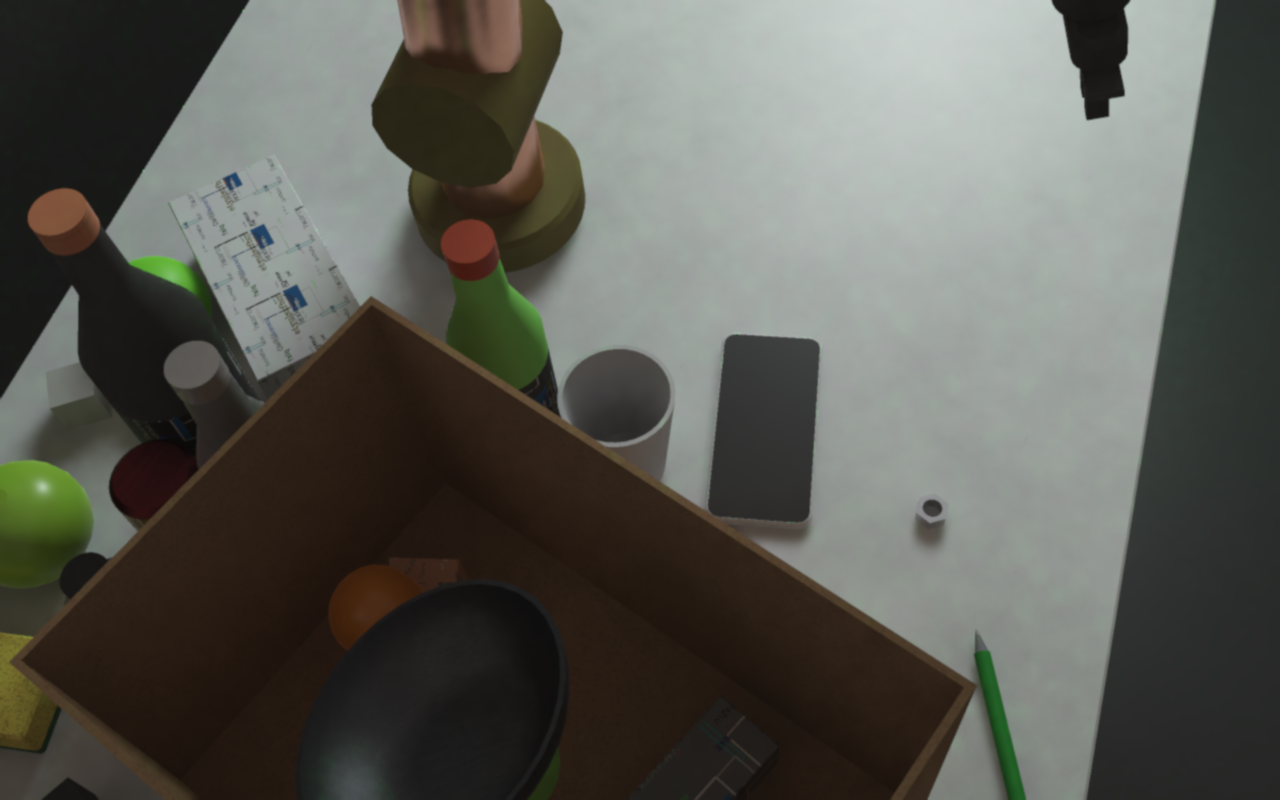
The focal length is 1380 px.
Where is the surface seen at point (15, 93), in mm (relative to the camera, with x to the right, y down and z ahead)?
(-504, -247, 1117)

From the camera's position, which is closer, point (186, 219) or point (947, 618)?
point (947, 618)

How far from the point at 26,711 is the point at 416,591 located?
261 millimetres

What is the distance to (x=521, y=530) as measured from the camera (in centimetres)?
91.6

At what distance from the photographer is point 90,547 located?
0.945m

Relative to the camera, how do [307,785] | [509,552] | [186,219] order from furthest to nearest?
1. [186,219]
2. [509,552]
3. [307,785]

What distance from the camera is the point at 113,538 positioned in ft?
3.109

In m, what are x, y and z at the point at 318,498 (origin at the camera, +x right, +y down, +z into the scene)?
(-0.191, 0.058, 0.820)

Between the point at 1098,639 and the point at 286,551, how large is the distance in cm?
50.1

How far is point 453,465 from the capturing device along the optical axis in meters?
0.902

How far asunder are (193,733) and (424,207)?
1.345 ft

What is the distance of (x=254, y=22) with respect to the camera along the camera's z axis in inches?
46.89

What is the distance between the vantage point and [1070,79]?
1096mm

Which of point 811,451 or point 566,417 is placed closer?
point 566,417

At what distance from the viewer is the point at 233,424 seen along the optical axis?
768mm

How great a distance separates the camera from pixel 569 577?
907mm
